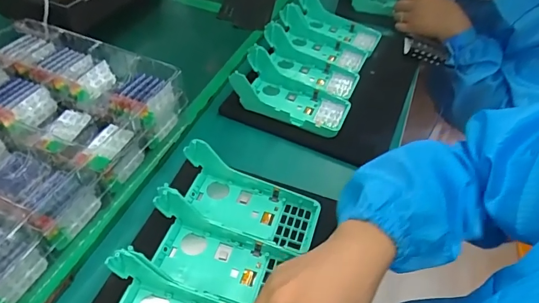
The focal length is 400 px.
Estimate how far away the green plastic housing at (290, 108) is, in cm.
58.7
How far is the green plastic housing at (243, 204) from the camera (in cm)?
44.9
